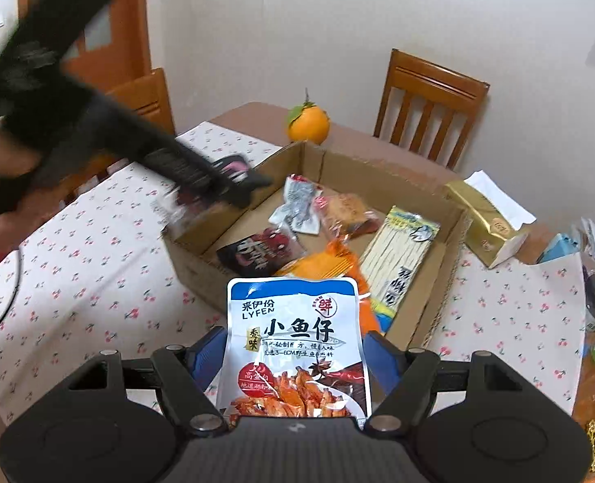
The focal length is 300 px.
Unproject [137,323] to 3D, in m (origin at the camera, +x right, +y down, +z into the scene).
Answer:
(-0.171, 0.085, 0.283)

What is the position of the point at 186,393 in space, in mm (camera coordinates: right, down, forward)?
(-27, 37, 64)

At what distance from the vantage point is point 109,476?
0.103 ft

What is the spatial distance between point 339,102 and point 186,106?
1.117 m

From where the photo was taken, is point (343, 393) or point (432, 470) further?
point (343, 393)

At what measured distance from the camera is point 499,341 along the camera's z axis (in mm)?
297

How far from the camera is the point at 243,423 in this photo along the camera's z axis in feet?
0.177

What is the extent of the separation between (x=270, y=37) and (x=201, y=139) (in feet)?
3.398

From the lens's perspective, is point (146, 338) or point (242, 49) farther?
point (242, 49)

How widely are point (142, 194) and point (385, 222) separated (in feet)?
1.183

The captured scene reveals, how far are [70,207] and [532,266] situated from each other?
766 millimetres

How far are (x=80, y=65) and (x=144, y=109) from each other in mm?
1454

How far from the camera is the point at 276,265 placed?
1.022 ft

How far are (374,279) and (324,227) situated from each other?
10.5 cm

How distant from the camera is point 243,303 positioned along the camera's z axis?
15.2 centimetres

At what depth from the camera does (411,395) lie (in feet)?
0.210

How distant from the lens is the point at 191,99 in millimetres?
1755

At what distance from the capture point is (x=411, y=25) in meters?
0.887

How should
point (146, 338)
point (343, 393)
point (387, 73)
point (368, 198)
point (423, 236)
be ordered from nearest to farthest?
point (343, 393), point (146, 338), point (423, 236), point (368, 198), point (387, 73)

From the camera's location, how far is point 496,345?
0.293 m

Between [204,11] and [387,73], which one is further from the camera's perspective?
[204,11]

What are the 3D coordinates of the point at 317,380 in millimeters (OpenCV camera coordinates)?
(9, 63, 126)

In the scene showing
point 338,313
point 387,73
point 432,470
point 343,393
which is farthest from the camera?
point 387,73
